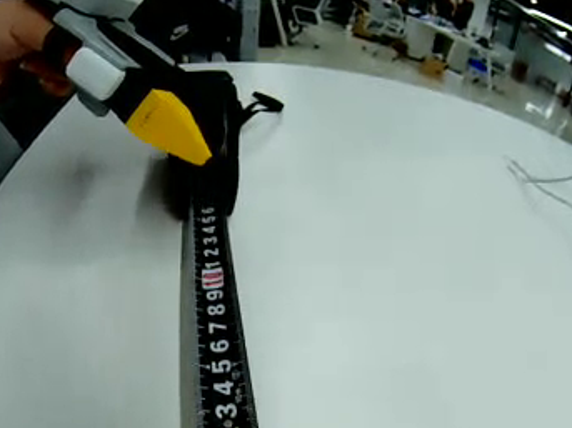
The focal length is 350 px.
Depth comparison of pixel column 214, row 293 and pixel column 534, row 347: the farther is pixel column 534, row 347.
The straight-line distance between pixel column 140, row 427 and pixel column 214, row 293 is 7.0 centimetres.
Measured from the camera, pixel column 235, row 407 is 11.1 centimetres away.
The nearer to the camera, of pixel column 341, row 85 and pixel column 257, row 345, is pixel column 257, row 345.
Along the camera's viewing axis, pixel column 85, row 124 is 33.2 centimetres out.
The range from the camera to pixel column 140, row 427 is 12.0 centimetres.
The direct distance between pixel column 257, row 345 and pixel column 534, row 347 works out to 19.4 centimetres.
